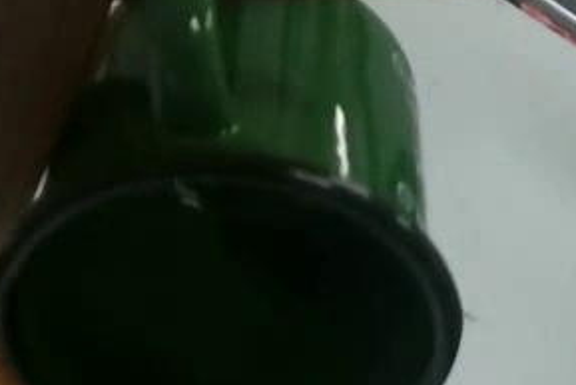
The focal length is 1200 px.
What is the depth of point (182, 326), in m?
0.270
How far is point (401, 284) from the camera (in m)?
0.236
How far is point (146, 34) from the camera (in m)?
0.206
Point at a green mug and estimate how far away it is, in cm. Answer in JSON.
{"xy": [220, 280], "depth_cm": 27.1}
